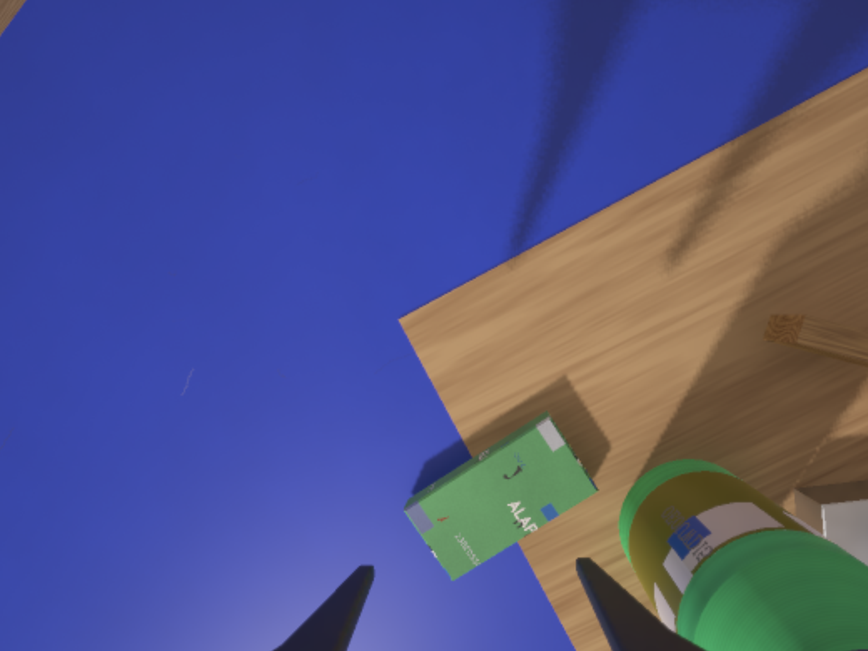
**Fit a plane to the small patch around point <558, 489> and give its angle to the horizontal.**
roughly 0 deg

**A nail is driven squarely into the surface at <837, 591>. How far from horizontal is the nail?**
roughly 32 deg

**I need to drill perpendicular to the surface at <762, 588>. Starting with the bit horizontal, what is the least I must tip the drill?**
roughly 32 deg

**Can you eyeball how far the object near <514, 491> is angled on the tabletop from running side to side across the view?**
roughly 34 deg

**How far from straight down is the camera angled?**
roughly 7 deg

